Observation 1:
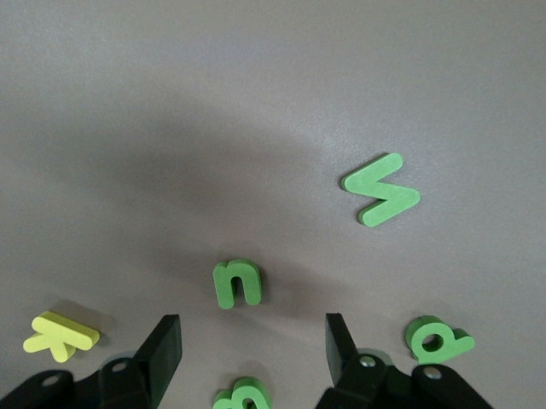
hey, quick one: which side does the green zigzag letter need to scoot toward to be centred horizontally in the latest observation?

left

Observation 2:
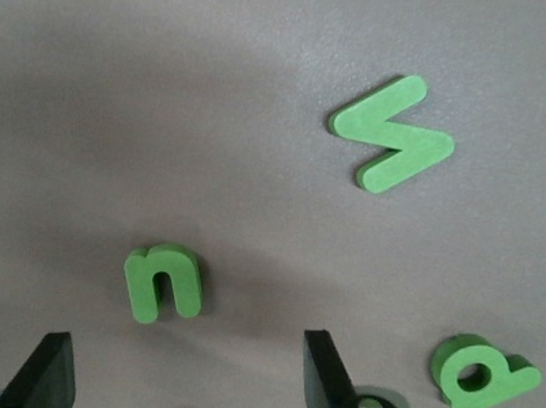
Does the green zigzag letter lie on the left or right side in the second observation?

right

